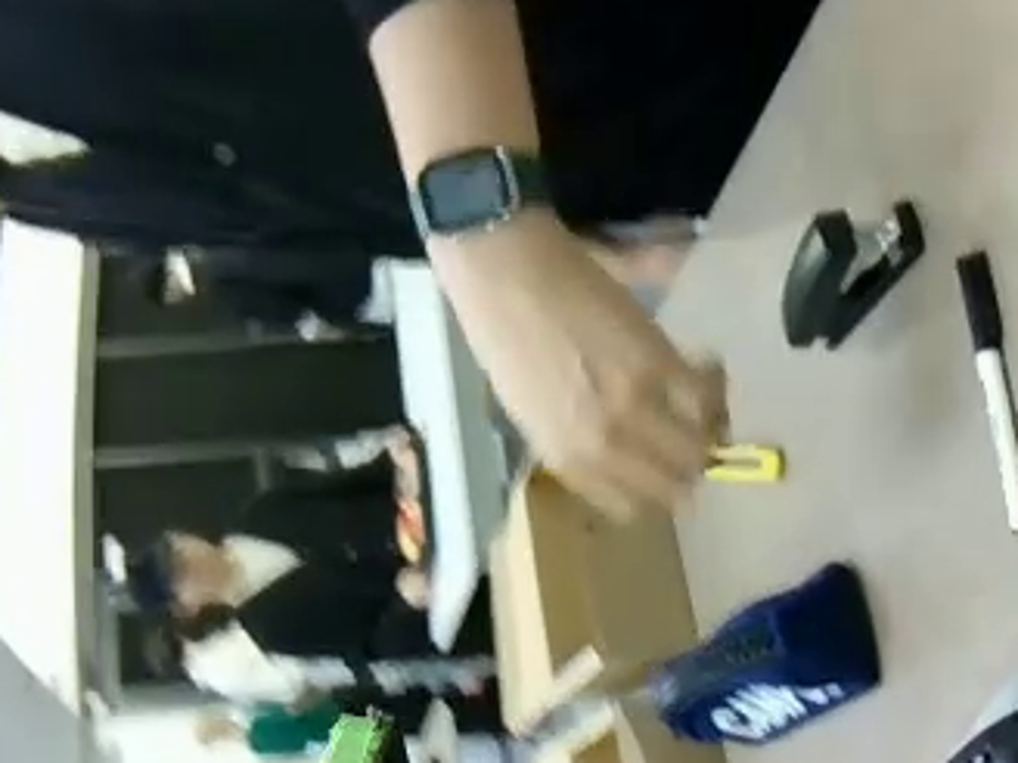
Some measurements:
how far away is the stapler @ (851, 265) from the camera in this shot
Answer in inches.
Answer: 23.6 in.
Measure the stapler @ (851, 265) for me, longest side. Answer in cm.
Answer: 9.7 cm.
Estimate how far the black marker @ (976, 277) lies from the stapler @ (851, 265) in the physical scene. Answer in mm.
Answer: 84 mm.
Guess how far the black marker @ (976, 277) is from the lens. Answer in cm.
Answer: 53.4 cm.
